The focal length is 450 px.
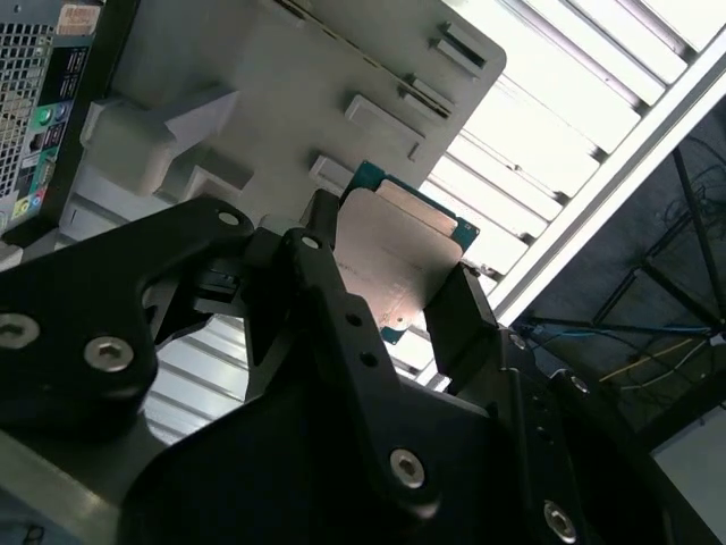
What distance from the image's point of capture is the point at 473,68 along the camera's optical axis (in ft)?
0.887

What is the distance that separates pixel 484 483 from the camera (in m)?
0.074

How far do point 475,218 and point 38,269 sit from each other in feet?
1.040

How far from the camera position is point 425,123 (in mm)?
305

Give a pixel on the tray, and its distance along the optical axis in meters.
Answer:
[284,91], 0.299 meters

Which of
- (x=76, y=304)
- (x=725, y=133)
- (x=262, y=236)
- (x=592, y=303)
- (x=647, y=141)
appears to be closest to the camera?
(x=76, y=304)

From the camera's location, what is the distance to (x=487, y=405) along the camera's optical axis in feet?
0.317

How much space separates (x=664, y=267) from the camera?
126.9cm

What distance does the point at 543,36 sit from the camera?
291 millimetres

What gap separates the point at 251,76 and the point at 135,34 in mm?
75

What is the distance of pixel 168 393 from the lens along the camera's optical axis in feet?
1.420

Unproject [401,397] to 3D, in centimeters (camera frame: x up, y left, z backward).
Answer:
(-2.1, -0.6, -7.2)

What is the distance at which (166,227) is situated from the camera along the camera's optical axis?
9.1 centimetres

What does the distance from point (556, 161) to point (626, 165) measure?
52 mm

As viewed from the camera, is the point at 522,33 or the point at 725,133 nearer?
the point at 522,33

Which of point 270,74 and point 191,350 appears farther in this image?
point 191,350

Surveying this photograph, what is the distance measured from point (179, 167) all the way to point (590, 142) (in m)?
0.299

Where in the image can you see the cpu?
[403,256]

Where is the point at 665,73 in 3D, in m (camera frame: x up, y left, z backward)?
(0.134, -0.207, -0.302)
